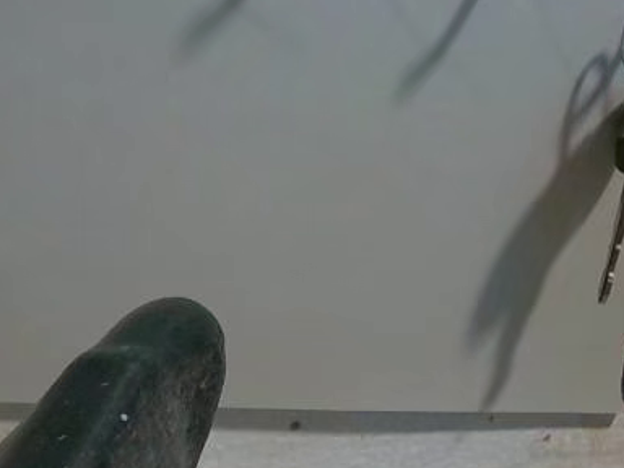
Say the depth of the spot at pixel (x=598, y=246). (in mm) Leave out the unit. 239
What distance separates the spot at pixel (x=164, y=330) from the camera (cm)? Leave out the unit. 8.7
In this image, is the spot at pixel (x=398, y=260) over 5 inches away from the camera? yep
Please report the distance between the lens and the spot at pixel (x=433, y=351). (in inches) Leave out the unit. 9.3
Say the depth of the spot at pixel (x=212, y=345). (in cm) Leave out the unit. 9.6
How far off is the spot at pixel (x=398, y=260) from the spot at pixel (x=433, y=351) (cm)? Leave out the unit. 4.1
